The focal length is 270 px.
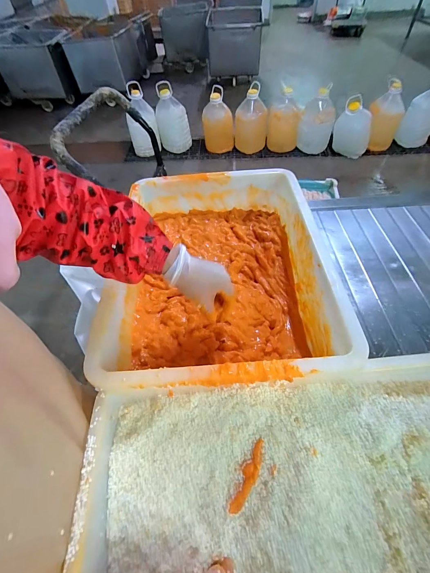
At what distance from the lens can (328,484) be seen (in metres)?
0.340

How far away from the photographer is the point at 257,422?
14.82 inches

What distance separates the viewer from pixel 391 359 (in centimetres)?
37.5

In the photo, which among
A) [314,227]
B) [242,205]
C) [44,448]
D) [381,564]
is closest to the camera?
[44,448]

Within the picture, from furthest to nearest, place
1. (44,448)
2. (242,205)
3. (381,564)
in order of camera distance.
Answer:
(242,205), (381,564), (44,448)

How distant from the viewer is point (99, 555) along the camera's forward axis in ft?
0.994

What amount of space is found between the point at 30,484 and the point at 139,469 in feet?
0.545

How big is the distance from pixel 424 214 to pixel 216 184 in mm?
586

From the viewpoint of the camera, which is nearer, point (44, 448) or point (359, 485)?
point (44, 448)

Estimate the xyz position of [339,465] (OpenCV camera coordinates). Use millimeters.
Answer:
(158, 227, 348)

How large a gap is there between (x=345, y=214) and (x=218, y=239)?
37.9 cm

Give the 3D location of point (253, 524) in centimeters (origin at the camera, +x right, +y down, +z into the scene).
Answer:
(4.8, 29.9, 34.4)

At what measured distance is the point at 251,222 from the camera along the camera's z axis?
68.4cm

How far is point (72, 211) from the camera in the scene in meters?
0.330

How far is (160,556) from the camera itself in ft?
1.064

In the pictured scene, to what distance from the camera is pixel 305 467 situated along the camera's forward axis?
0.344 m

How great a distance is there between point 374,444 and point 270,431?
127 mm

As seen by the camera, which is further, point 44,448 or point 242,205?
point 242,205

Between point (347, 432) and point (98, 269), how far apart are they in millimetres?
393

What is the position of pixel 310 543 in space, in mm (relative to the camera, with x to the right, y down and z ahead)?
(113, 303, 324)

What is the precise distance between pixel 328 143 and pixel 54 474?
2.866m

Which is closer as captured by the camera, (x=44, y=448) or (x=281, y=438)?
(x=44, y=448)

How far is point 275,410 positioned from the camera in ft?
1.235
